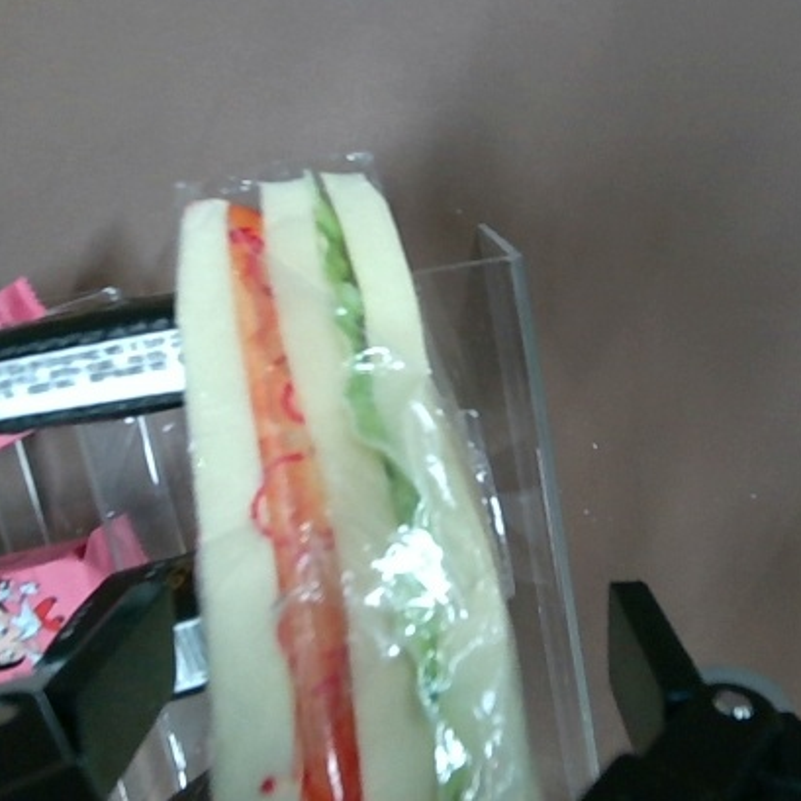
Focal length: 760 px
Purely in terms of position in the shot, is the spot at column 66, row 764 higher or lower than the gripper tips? Lower.
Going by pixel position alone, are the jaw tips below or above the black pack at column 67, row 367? Below.
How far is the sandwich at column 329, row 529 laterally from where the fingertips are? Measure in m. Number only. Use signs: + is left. 0.011
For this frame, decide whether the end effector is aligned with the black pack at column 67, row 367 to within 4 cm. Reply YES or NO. NO.
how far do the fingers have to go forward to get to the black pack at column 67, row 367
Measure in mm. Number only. 57
